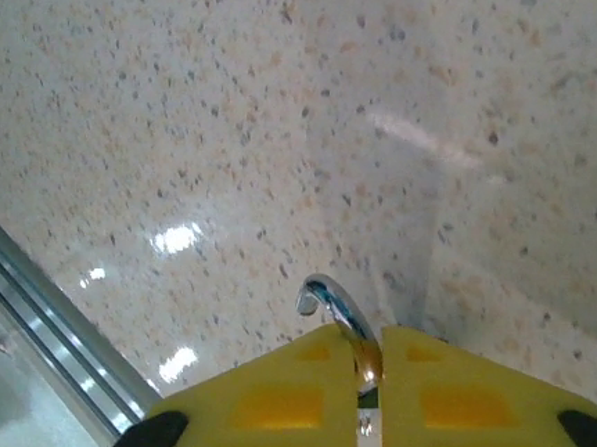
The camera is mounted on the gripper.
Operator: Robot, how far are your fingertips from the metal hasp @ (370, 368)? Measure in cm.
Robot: 0.9 centimetres.
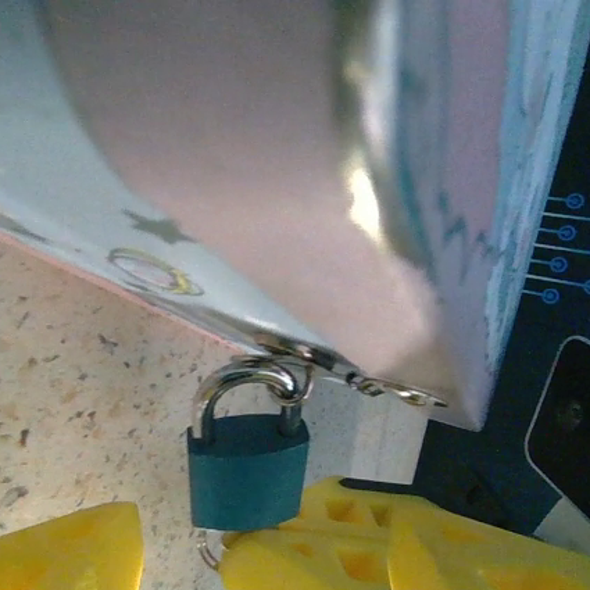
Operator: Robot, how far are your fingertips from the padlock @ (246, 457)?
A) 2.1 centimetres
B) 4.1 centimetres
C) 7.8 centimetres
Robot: A)
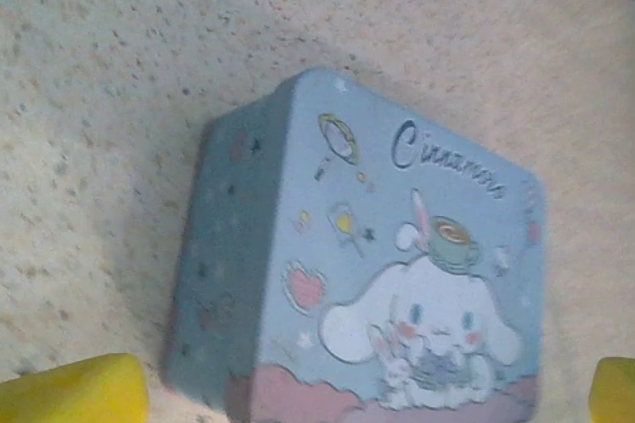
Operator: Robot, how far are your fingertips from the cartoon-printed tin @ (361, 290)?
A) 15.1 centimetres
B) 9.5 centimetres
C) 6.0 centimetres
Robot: B)
